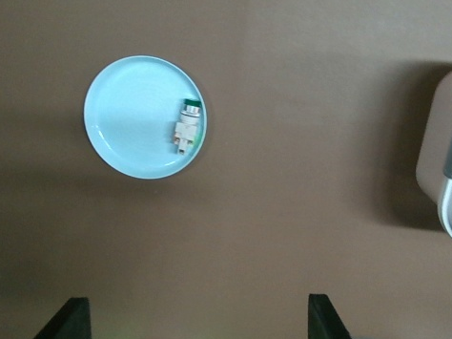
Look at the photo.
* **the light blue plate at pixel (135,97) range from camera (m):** 0.56
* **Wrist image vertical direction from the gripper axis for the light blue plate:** up
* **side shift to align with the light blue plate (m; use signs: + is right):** -0.12
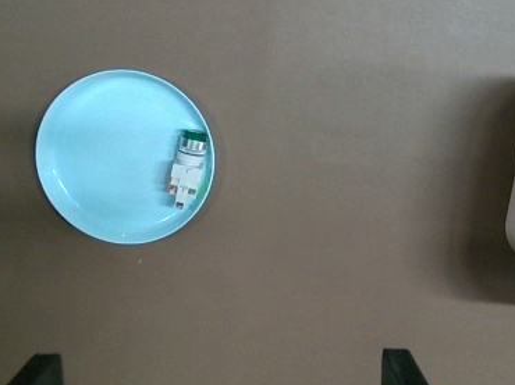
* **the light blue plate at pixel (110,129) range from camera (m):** 0.57
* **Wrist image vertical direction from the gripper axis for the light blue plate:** up
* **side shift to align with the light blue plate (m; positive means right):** -0.15
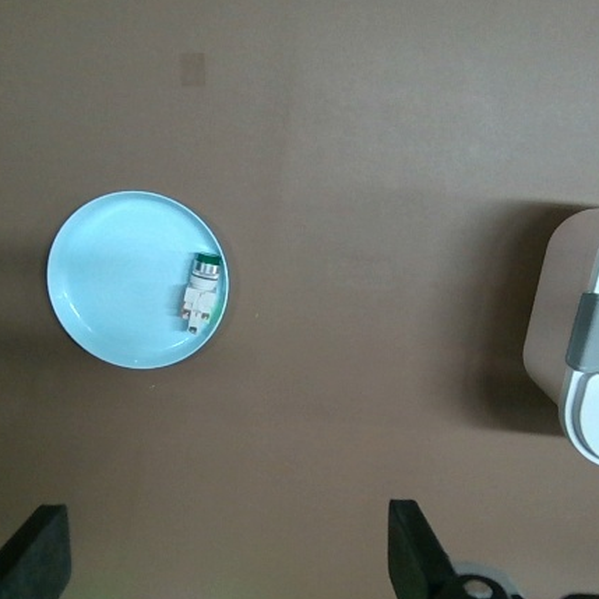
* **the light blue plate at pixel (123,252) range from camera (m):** 0.56
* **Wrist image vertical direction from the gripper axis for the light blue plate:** up
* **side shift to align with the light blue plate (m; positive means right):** -0.14
